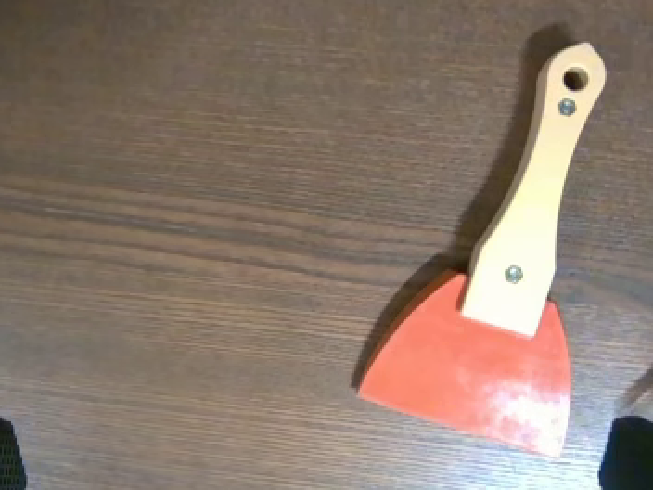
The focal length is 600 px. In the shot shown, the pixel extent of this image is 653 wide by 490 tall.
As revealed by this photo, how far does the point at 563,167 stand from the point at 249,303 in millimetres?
156

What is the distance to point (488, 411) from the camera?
0.283 meters

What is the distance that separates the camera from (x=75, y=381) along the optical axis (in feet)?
0.967

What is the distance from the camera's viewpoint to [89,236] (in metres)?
0.291

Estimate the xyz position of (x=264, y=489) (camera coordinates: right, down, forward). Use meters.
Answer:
(-0.031, 0.119, 0.295)

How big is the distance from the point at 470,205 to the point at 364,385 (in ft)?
0.321

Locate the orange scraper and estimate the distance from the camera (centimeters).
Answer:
(503, 333), 27.4 centimeters

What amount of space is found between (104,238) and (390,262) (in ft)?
0.456

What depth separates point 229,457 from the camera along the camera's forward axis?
0.295 meters

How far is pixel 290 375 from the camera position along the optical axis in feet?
0.957

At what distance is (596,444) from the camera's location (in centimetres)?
29.0

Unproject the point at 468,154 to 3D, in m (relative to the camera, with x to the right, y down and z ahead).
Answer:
(0.066, -0.042, 0.284)

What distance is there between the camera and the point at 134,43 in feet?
0.936

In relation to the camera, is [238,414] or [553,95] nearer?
[553,95]

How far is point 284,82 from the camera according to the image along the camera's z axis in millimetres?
284

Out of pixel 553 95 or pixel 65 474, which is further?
pixel 65 474

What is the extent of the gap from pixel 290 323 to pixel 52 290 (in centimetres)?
11.9

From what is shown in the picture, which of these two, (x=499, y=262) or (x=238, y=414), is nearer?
(x=499, y=262)
